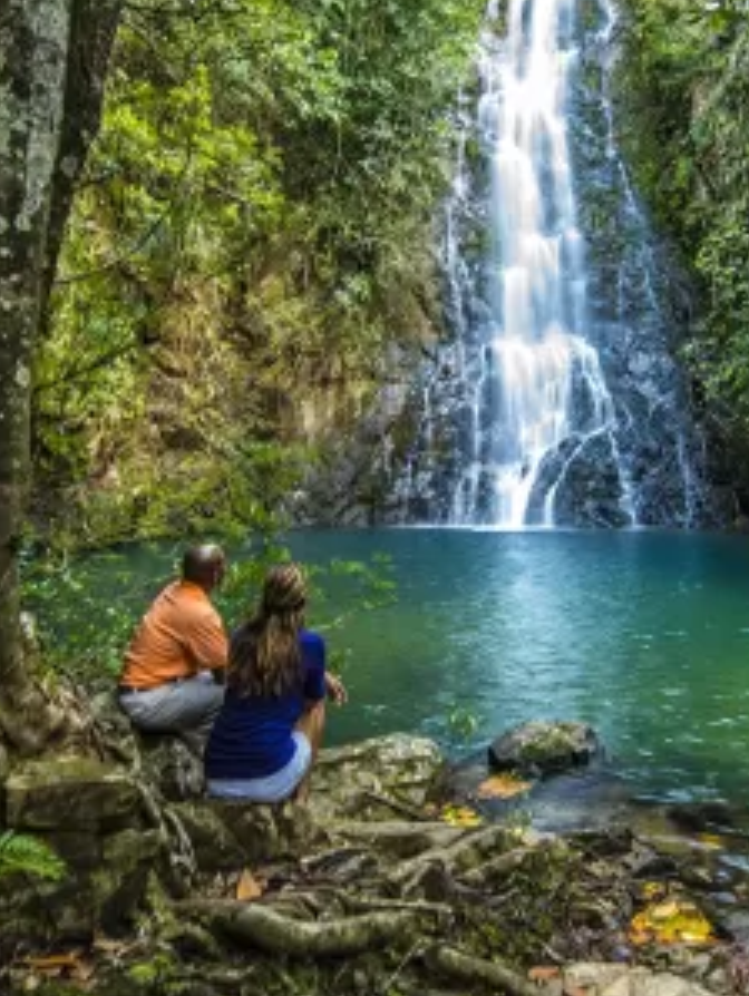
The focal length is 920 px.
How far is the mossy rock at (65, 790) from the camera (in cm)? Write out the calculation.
Endpoints: (4, 793), (141, 796)
Actual size ≈ 39.0 cm
Size in pixels = √((141 - 4)² + (796 - 793)²) = 137 px
Depth = focal length × actual size / size in pixels = 920 × 39.0 / 137 = 261.9 cm
